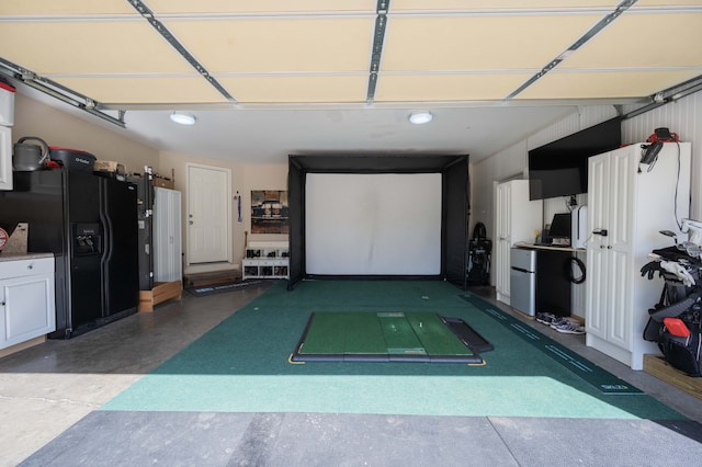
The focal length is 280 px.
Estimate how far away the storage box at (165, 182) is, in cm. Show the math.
Edges: (153, 180), (174, 183)
True size ~ 38.5 cm
Size in the image = sqrt((174 - 153)**2 + (183 - 180)**2) = 21 px
Depth = focal length * true size / size in the image = 280 * 38.5 / 21 = 513.3 cm
